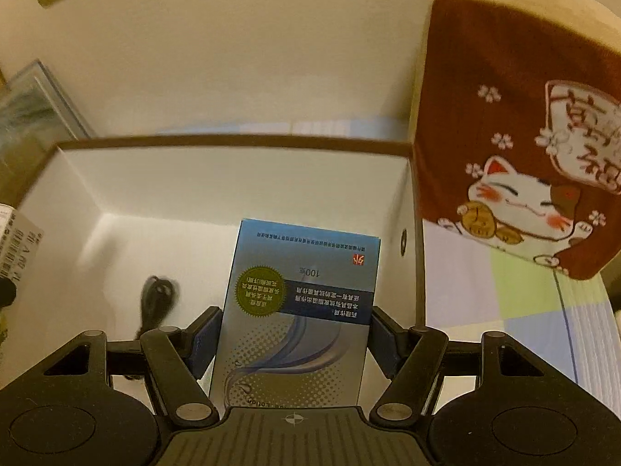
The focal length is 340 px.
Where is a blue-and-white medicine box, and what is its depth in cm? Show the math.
Pixel: (298, 307)
Opposite edges: (223, 311), (367, 333)
Size in the image = sqrt((367 - 223)**2 + (333 - 311)**2) = 146 px
Actual size ~ 5.5 cm
Depth = focal length * actual size / size in the image = 340 * 5.5 / 146 = 12.8 cm
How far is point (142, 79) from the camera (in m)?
0.40
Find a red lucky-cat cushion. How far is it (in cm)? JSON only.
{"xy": [536, 157], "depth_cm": 20.9}
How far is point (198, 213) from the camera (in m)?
0.33
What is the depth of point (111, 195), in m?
0.34
